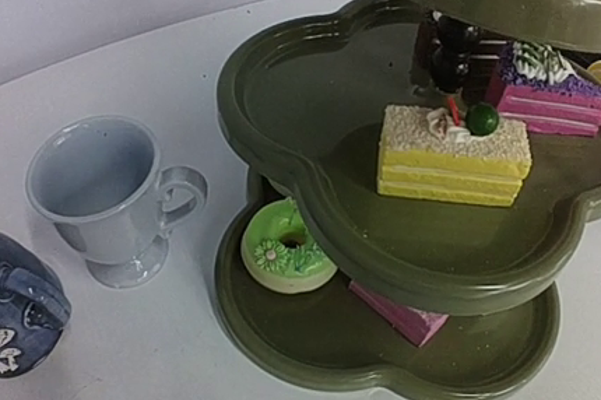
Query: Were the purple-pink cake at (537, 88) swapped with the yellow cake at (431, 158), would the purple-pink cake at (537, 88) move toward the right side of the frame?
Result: no
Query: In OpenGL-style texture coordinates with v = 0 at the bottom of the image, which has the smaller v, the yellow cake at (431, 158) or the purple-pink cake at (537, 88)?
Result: the yellow cake
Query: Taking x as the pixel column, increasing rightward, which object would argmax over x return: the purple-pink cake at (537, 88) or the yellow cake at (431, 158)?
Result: the purple-pink cake
